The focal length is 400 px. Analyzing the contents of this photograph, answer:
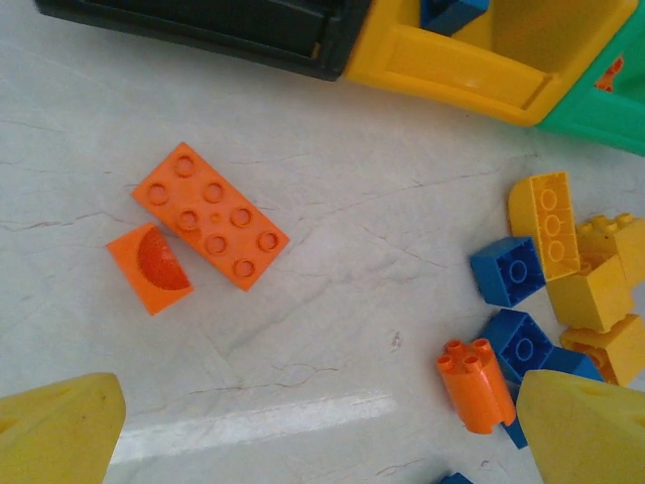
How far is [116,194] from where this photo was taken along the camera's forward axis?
0.174 m

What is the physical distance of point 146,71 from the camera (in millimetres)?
179

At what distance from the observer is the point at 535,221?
0.232 meters

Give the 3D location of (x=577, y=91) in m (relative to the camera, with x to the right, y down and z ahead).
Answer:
(0.141, -0.082, 0.211)

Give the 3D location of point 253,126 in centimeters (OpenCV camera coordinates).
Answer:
(-3.1, -5.8, 19.6)

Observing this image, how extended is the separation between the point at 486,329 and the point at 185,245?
18.2 cm

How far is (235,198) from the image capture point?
17.3cm

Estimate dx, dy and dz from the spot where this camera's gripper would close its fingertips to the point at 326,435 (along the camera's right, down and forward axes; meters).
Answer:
(0.004, 0.066, 0.115)

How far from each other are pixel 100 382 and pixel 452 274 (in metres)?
0.200

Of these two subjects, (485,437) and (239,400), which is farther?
(485,437)

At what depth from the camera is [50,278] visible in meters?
0.164

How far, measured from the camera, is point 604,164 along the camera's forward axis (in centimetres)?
28.8

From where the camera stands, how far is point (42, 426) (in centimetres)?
6.7

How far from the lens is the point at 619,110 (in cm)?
23.1

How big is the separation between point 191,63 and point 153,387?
0.151m

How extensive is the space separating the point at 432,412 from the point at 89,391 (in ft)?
0.664

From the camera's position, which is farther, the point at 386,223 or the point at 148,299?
the point at 386,223

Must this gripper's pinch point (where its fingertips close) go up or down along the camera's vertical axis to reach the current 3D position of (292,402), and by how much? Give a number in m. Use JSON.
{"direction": "down", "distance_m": 0.046}

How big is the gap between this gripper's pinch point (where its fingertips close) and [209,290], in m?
0.109

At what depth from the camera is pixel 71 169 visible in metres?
0.167

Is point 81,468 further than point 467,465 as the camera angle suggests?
No

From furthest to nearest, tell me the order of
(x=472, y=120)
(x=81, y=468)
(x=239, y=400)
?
1. (x=472, y=120)
2. (x=239, y=400)
3. (x=81, y=468)

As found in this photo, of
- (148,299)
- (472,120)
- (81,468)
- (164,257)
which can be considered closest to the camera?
(81,468)

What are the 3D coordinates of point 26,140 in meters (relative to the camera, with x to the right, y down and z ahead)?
(-0.120, -0.042, 0.162)

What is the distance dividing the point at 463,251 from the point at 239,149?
14.5 centimetres

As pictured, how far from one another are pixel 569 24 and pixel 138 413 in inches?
11.44

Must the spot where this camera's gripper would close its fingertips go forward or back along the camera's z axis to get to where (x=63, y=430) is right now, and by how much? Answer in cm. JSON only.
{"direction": "back", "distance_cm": 2.0}
